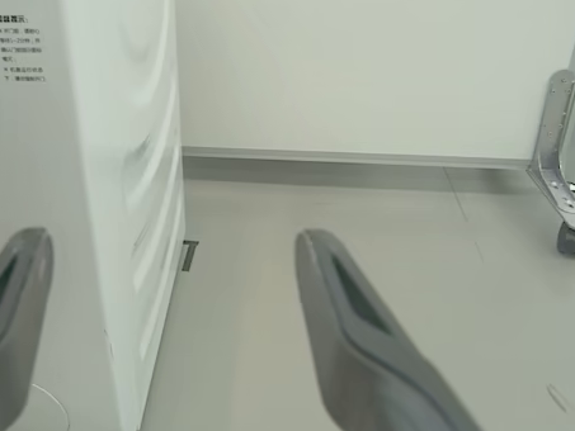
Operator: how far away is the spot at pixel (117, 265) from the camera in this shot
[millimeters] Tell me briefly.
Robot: Looks like 497 millimeters.
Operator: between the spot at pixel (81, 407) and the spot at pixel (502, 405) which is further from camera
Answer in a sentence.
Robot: I'd go with the spot at pixel (502, 405).
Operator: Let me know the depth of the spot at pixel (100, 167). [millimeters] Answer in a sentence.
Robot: The spot at pixel (100, 167) sits about 445 millimeters away.
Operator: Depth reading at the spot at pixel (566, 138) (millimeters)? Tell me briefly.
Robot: 1052 millimeters from the camera.
